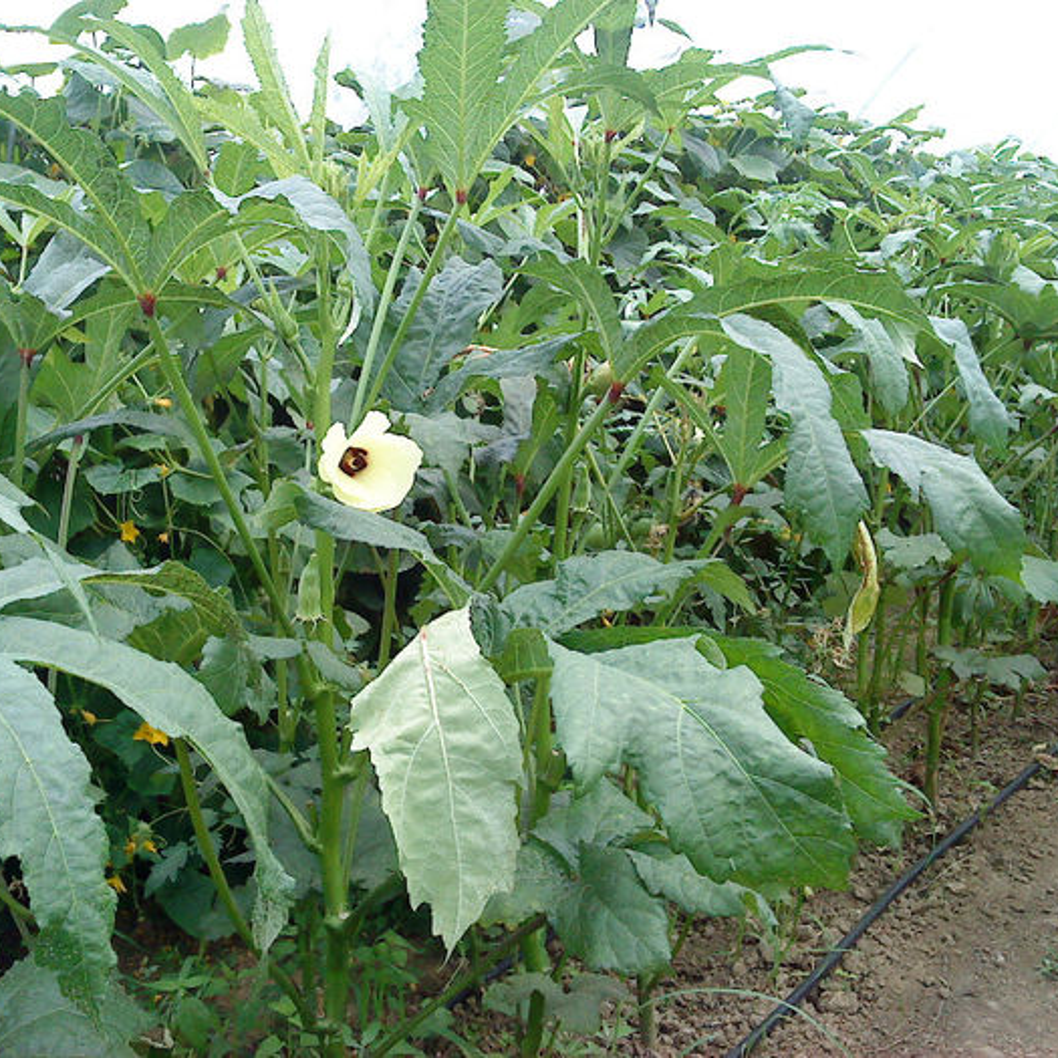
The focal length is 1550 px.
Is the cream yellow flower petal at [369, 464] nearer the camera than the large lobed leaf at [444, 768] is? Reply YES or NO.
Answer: NO
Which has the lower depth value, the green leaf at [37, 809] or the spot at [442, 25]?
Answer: The green leaf at [37, 809]
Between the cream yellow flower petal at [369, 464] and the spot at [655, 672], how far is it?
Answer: 0.329 m
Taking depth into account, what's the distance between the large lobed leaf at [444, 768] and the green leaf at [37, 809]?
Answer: 0.264 m
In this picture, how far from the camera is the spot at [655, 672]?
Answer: 1.091 m
